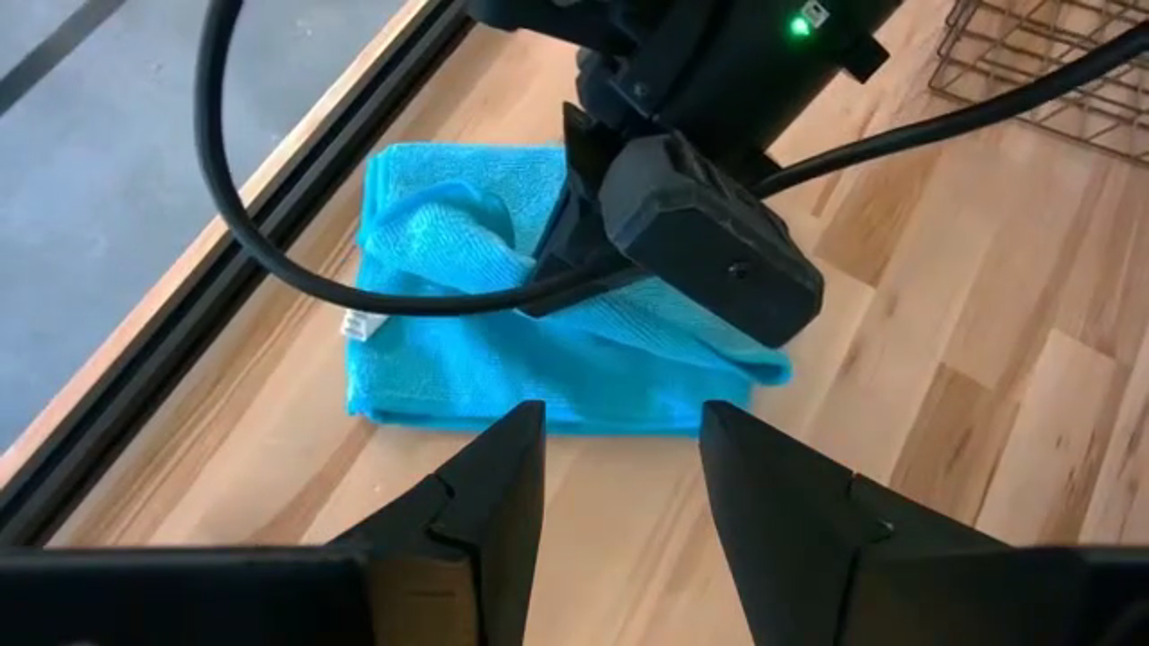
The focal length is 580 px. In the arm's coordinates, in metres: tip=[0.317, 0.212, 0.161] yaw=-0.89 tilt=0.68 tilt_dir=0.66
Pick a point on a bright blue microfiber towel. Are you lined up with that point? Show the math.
Bright blue microfiber towel: pixel (476, 372)
Going straight down, the gripper lands at: (596, 485)
Offset right in the image ≈ -0.055 m
Offset up in the image ≈ 0.048 m
Image right, in the arm's axes = (cos(yaw), sin(yaw)) = (cos(-0.89), sin(-0.89)) = (0.629, -0.777)
Image up, in the arm's axes = (-sin(yaw), cos(yaw)) = (0.777, 0.629)
Move = offset right × image right + offset up × image up = -0.055 × (0.629, -0.777) + 0.048 × (0.777, 0.629) = (0.003, 0.073) m
Goal = tip + move = (0.317, 0.212) + (0.003, 0.073) = (0.320, 0.285) m
Length of the move = √(0.003² + 0.073²) = 0.073 m
Lined up (within 0.02 m)? 0.073 ≥ 0.02, so no
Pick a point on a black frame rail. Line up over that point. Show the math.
Black frame rail: pixel (214, 252)
Going straight down, the gripper lands at: (596, 485)
Offset right in the image ≈ -0.179 m
Offset up in the image ≈ 0.102 m
Image right, in the arm's axes = (cos(yaw), sin(yaw)) = (cos(-0.89), sin(-0.89)) = (0.629, -0.777)
Image up, in the arm's axes = (-sin(yaw), cos(yaw)) = (0.777, 0.629)
Move = offset right × image right + offset up × image up = -0.179 × (0.629, -0.777) + 0.102 × (0.777, 0.629) = (-0.033, 0.203) m
Goal = tip + move = (0.317, 0.212) + (-0.033, 0.203) = (0.284, 0.415) m
Length of the move = √((-0.033)² + 0.203²) = 0.206 m
Already lined up (within 0.02 m)? 0.206 ≥ 0.02, so no
